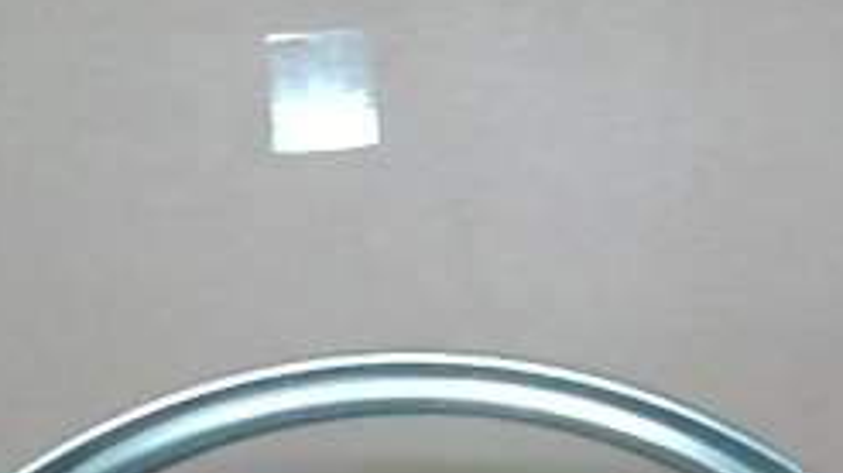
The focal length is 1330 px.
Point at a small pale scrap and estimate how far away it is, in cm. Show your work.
Pixel: (316, 66)
Opposite edges: (320, 33), (326, 153)
Span in pixels = sqrt((326 - 320)**2 + (153 - 33)**2) = 120 px
Real span ~ 3.0 cm
Depth = focal length * real span / span in pixels = 1330 * 3.0 / 120 = 33.2 cm
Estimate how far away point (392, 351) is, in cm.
34.6
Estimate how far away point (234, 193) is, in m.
0.342
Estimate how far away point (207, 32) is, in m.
0.338
